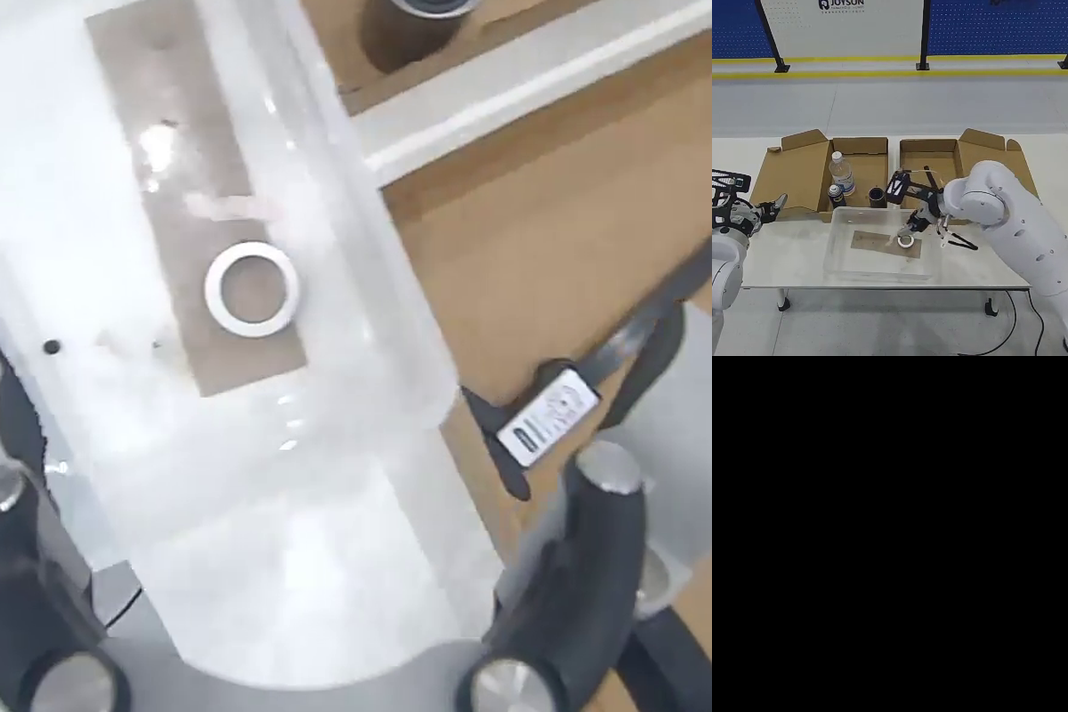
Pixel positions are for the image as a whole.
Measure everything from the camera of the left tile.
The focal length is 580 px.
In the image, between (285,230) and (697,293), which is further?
(697,293)

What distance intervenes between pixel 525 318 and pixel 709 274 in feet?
0.352

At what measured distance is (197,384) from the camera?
31.5 centimetres

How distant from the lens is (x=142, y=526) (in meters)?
0.322

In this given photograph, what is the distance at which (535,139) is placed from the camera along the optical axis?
1.038 ft

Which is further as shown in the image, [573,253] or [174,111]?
[573,253]

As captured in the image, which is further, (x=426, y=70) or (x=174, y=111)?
(x=174, y=111)

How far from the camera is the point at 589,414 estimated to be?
1.124 feet

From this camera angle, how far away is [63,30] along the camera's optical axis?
28.0cm

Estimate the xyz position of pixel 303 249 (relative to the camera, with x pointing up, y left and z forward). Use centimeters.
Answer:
(5.8, 2.8, 31.2)

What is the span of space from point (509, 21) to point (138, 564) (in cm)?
33.7

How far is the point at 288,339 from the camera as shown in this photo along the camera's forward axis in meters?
0.318

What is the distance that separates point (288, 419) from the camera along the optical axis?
1.065 ft

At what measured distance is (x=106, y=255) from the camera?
30.0 centimetres

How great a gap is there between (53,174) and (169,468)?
0.567 feet

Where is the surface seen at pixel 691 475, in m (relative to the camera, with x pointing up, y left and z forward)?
(-0.018, -0.050, 0.091)

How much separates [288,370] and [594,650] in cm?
25.9
